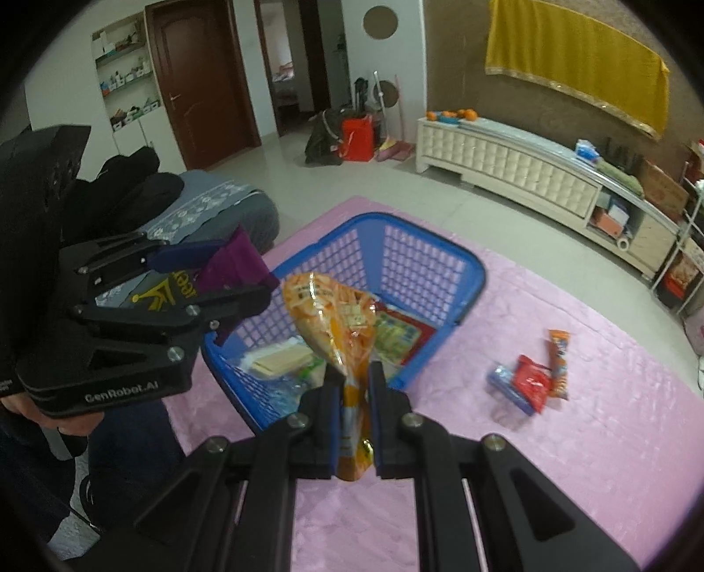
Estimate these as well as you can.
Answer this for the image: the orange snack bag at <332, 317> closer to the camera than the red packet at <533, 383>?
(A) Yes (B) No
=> (A) Yes
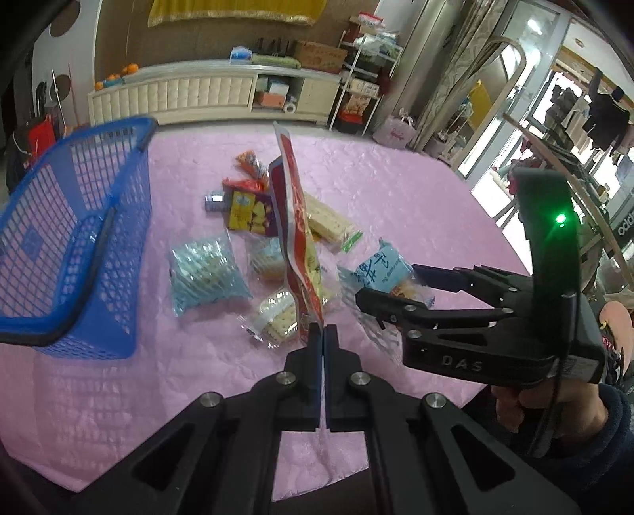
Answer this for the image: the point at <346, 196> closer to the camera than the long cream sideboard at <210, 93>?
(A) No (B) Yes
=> (B) Yes
